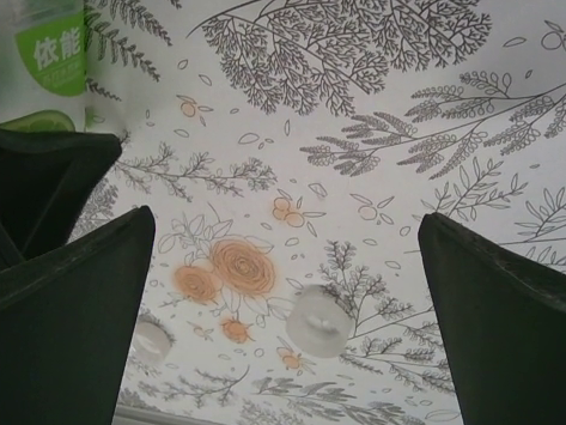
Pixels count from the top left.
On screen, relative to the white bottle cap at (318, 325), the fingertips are higher.
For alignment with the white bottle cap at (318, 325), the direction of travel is right.
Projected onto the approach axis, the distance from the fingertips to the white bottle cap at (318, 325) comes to 1.4 cm.
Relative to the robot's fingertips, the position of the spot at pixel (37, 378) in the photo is lower.
